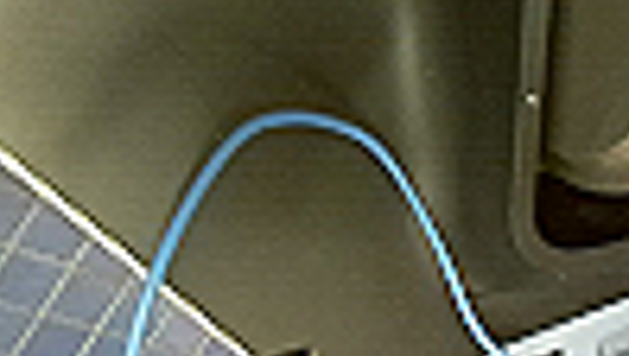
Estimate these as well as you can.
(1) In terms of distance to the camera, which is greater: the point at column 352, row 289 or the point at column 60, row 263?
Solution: point at column 60, row 263
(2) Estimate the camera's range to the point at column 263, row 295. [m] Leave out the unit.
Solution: 0.217
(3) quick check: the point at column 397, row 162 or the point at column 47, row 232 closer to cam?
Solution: point at column 397, row 162
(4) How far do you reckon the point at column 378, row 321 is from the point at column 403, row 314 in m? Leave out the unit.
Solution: 0.012
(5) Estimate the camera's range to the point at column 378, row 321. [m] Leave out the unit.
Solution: 0.239
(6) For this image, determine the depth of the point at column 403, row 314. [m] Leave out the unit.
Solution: 0.242
